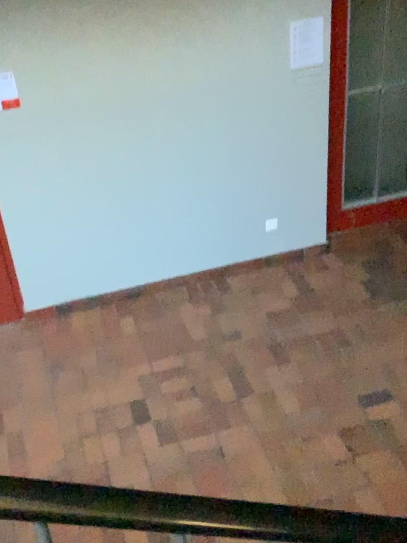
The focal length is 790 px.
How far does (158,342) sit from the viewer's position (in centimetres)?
499

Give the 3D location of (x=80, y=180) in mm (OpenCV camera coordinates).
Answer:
(-765, -566, 4861)

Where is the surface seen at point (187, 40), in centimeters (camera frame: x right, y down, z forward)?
(-9, -135, 458)

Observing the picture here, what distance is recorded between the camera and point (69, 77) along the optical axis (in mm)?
4497

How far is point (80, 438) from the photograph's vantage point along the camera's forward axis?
4.32 meters

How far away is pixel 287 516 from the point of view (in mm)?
907

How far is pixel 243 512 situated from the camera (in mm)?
892

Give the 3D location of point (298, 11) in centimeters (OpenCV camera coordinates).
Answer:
(56, -155, 467)

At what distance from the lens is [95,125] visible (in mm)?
4695

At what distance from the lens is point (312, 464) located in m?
4.02

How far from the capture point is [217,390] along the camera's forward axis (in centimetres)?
457

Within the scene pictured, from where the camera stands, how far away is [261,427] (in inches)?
169
